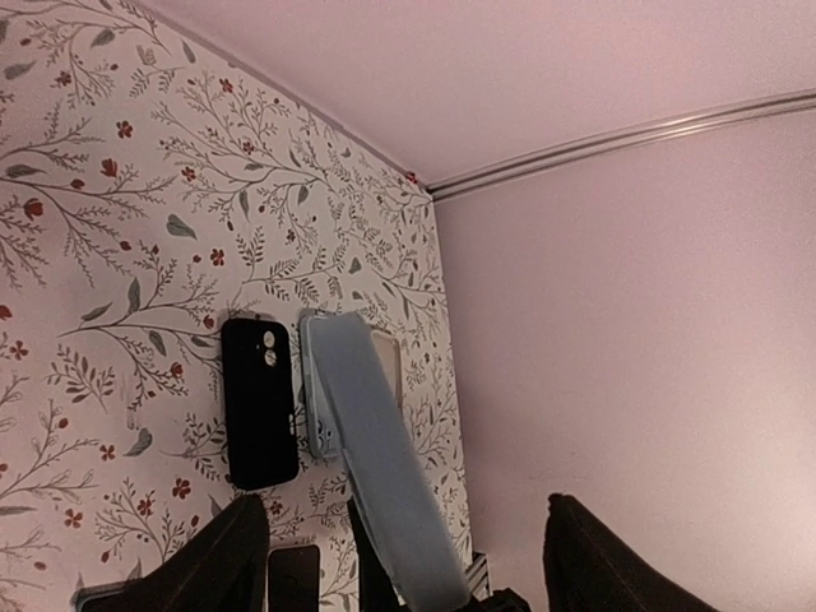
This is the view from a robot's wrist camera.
The Euclidean distance from the gripper fingertips to the black case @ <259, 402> is 31.0 cm.
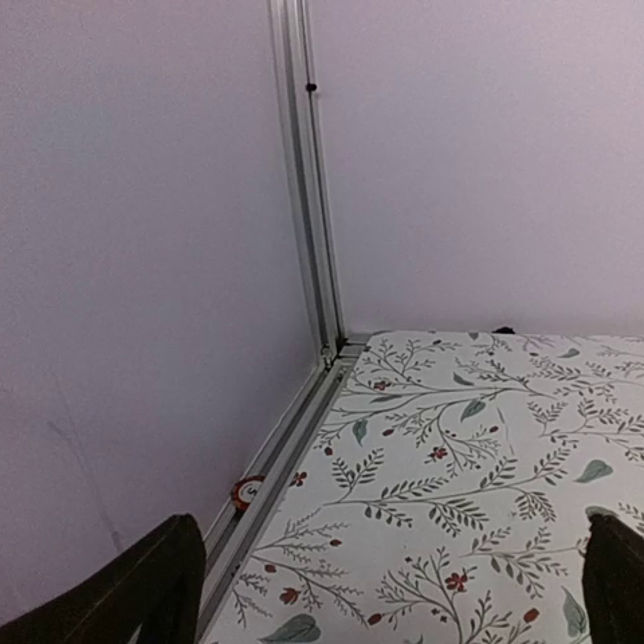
The Euclidean distance from the gripper fingertips to the small red disc @ <246, 493> is 28.7 cm.
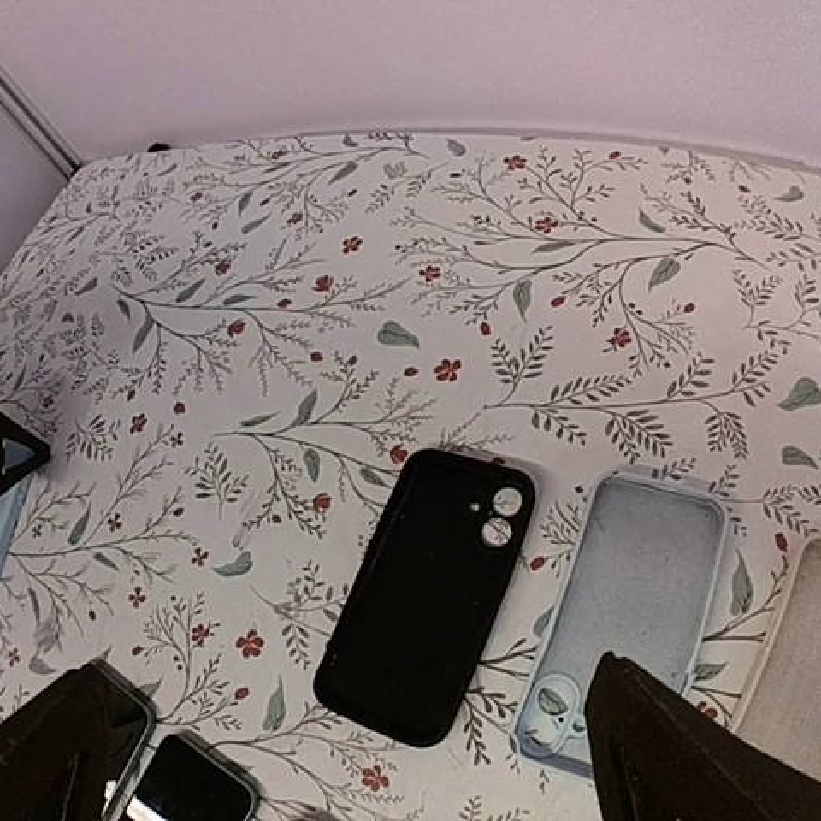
The Euclidean distance from the gripper fingertips to the black case @ <431, 592> is 20.5 cm.
